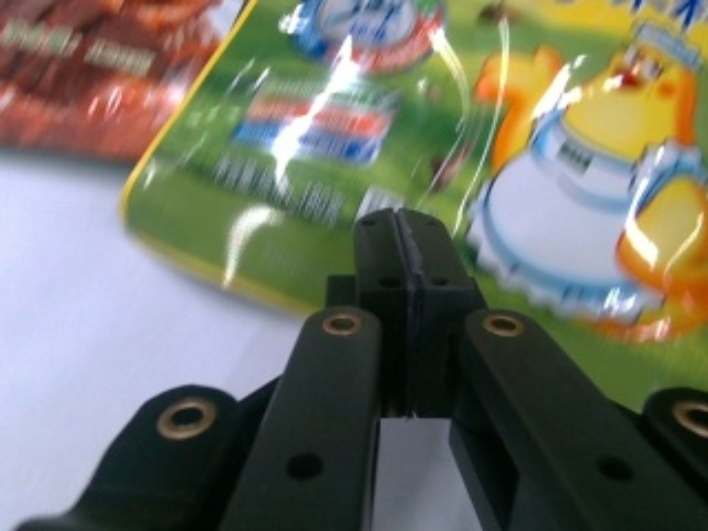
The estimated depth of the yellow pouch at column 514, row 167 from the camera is 4.2 in.
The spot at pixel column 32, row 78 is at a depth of 5.4 in.
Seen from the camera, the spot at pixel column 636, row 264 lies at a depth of 4.0 in.
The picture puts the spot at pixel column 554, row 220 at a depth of 4.0 in.
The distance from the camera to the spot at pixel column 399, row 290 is 3.1 in.
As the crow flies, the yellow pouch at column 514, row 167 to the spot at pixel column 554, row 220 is 0.6 in.
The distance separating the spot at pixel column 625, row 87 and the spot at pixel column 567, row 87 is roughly 0.6 in.
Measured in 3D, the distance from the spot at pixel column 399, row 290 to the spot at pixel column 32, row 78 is 5.1 in.
